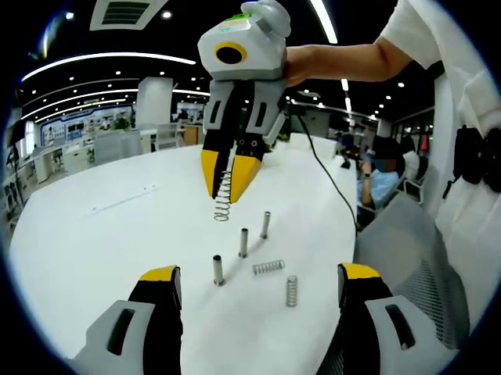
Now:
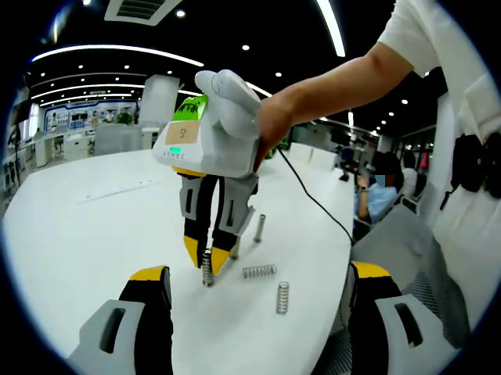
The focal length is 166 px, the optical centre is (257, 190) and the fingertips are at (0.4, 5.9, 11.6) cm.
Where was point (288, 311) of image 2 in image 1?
[297, 304]
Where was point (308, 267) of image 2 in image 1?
[315, 260]
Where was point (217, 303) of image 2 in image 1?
[228, 301]
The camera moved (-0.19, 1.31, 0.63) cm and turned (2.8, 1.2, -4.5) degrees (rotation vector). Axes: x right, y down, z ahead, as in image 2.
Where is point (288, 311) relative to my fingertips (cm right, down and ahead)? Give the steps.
Match in image 1: (297, 304)
Lens distortion: too large to triangulate
Depth ≈ 18.3 cm
Right of the camera ≈ 4.3 cm
Down from the camera ≈ 16.9 cm
From the fingertips = (right, down, depth) − fingertips = (4.3, 16.9, 18.3) − (0.4, 5.9, 11.6) = (3.9, 11.0, 6.7) cm
Would the fingertips close on that exact spot? no
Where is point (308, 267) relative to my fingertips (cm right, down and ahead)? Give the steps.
Match in image 1: (315, 260)
Lens distortion: too large to triangulate
Depth ≈ 27.5 cm
Right of the camera ≈ 9.6 cm
Down from the camera ≈ 14.4 cm
From the fingertips = (right, down, depth) − fingertips = (9.6, 14.4, 27.5) − (0.4, 5.9, 11.6) = (9.2, 8.5, 15.9) cm
Would the fingertips close on that exact spot? no
